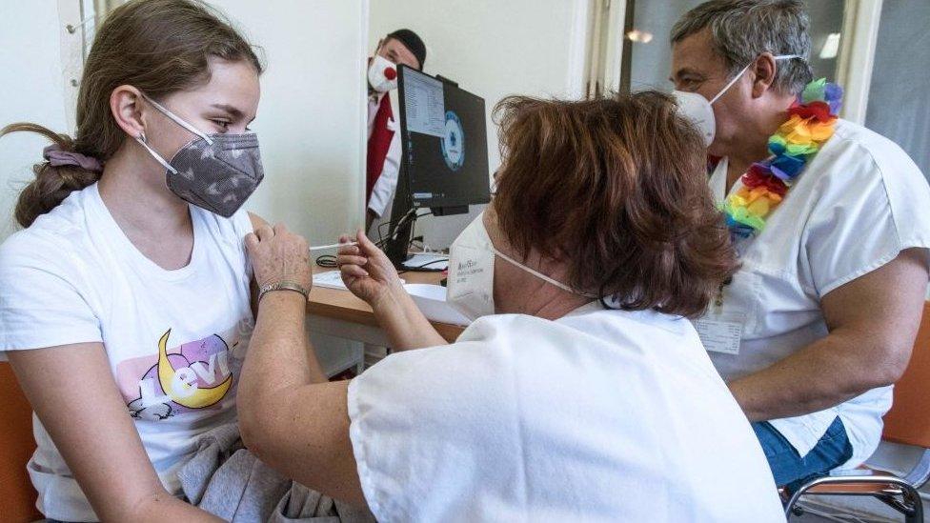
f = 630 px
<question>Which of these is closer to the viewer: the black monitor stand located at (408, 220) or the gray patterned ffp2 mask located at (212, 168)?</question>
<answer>The gray patterned ffp2 mask</answer>
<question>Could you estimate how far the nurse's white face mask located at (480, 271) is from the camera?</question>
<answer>77.8 cm</answer>
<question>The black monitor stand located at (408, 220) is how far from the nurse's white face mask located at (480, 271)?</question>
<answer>72.8 cm</answer>
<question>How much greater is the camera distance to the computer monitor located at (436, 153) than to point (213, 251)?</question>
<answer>57.0 cm</answer>
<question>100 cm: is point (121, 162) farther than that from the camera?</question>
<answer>No</answer>
